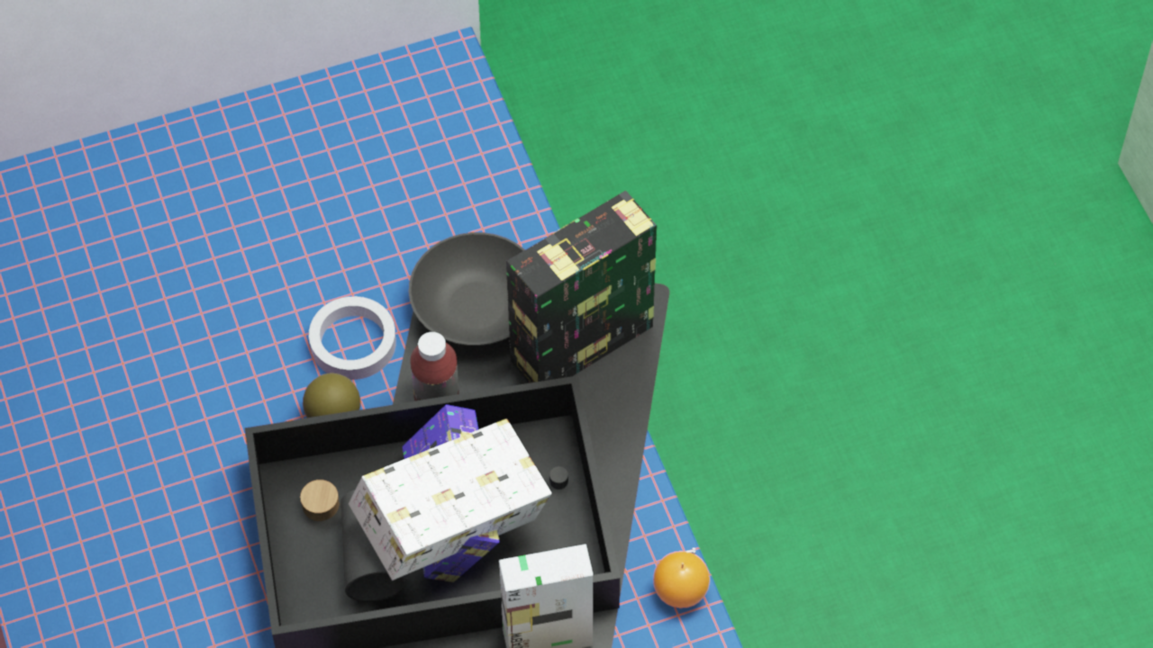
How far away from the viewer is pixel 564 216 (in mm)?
4431

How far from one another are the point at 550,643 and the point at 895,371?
1402 mm

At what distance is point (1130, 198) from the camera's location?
4.45 metres

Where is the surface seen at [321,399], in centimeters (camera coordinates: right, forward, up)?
(-29.0, 312.9, -8.5)

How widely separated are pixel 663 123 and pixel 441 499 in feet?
5.48

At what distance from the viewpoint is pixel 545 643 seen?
3.00 metres

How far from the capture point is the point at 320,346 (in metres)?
3.21

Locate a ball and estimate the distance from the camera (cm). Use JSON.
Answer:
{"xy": [331, 396], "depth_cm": 312.8}

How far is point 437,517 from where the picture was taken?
116.25 inches

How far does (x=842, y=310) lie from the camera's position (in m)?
4.34

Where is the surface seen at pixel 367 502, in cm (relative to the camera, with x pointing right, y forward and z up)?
(-22.5, 296.3, -19.2)

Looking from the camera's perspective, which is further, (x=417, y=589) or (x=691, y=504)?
(x=691, y=504)

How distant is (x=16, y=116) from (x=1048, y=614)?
1.69 meters

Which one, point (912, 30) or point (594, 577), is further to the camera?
point (912, 30)

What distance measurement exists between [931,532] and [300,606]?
1.36m

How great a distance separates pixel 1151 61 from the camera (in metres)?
4.23

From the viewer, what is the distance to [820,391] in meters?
4.26

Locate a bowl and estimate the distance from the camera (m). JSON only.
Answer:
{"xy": [464, 288], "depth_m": 3.276}

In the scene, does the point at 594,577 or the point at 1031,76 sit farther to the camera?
the point at 1031,76
